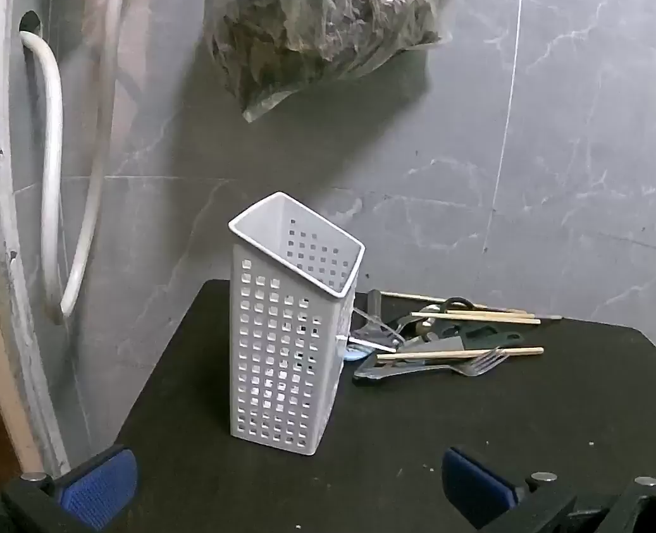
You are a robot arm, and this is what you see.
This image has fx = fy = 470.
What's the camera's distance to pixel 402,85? The camera is 55.8 centimetres from pixel 402,85.
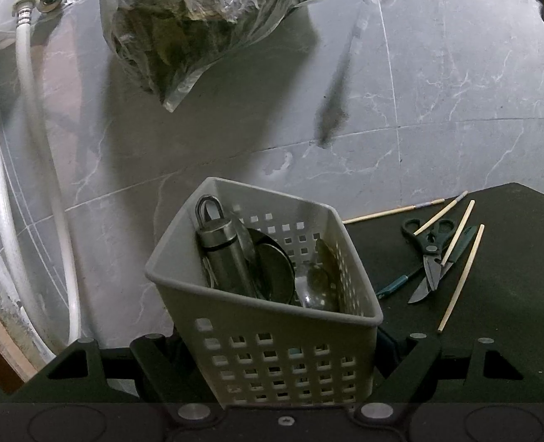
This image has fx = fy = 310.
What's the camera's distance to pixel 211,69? The camera is 37.7 centimetres from pixel 211,69.
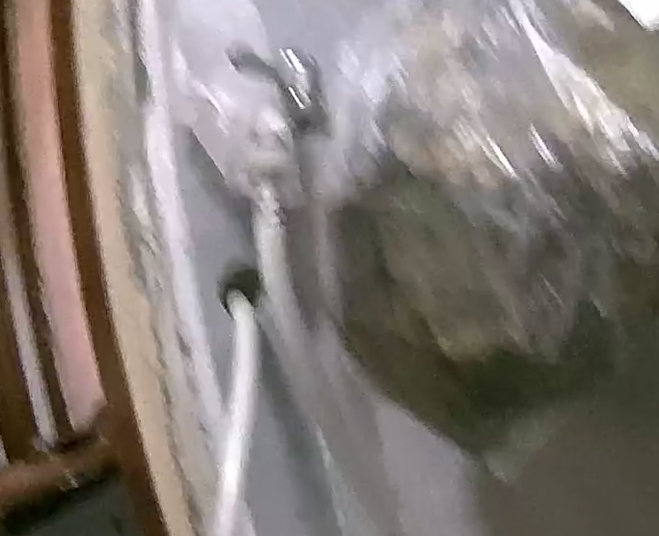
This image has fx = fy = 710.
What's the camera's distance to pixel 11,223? The camera is 162.1 centimetres from pixel 11,223.
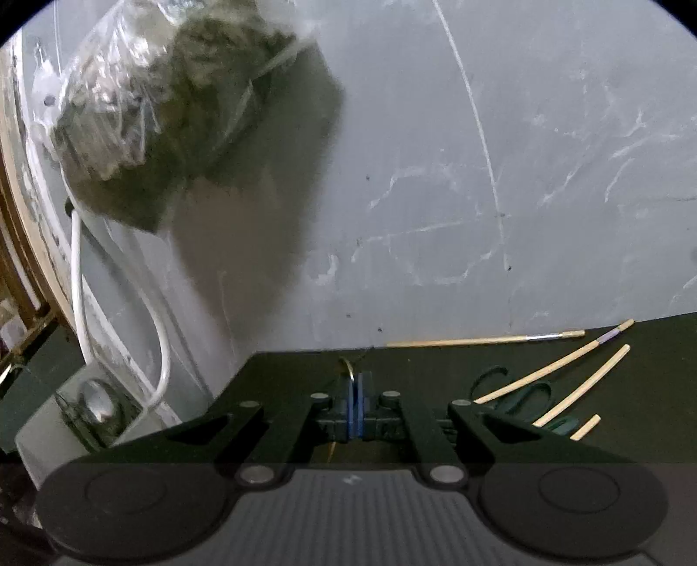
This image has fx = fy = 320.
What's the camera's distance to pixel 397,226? The camera is 31.3 centimetres from pixel 397,226.
